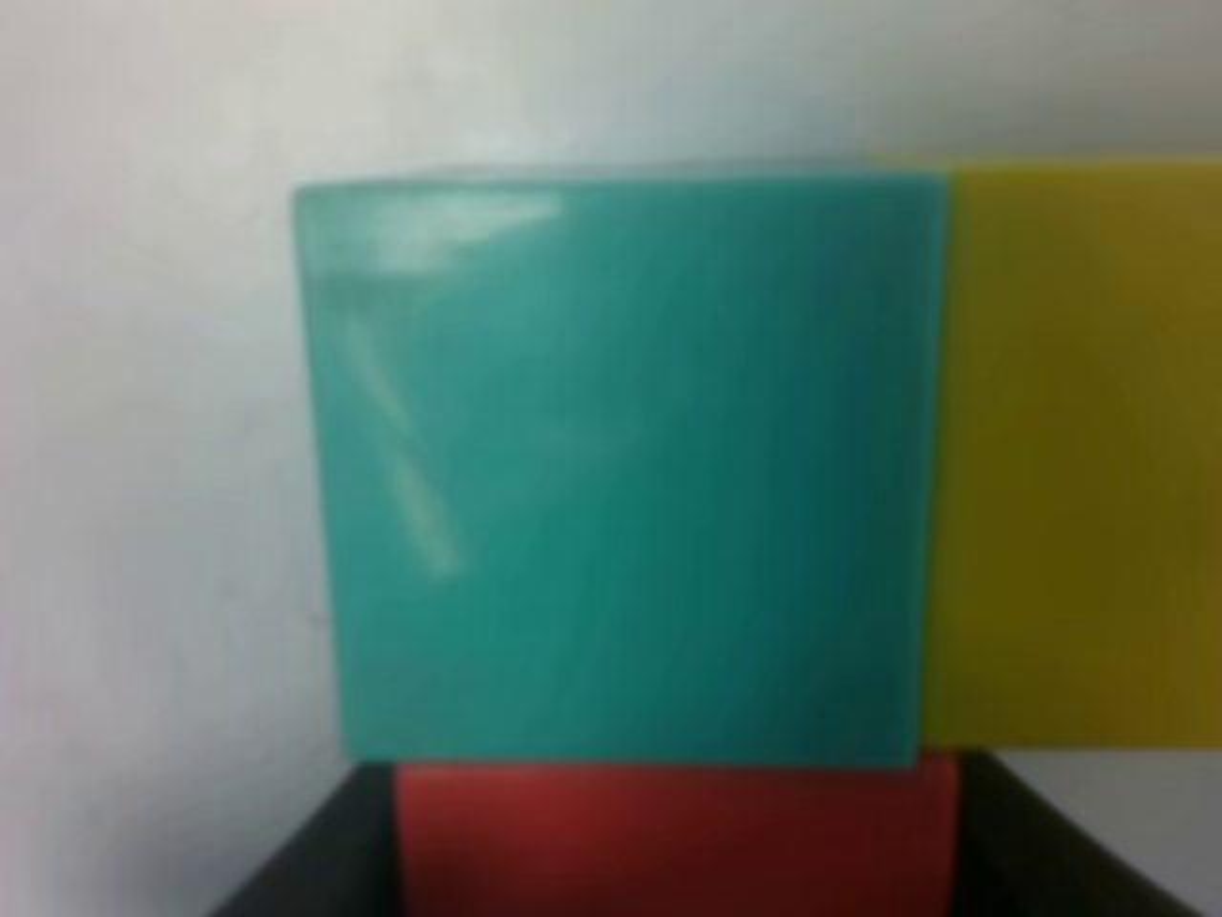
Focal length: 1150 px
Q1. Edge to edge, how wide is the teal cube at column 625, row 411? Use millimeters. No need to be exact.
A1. 44 millimetres.

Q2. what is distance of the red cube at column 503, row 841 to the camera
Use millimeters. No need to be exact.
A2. 94 millimetres.

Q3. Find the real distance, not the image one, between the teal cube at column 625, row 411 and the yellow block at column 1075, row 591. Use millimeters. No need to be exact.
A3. 37 millimetres.

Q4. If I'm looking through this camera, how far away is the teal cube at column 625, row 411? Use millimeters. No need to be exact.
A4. 81 millimetres.

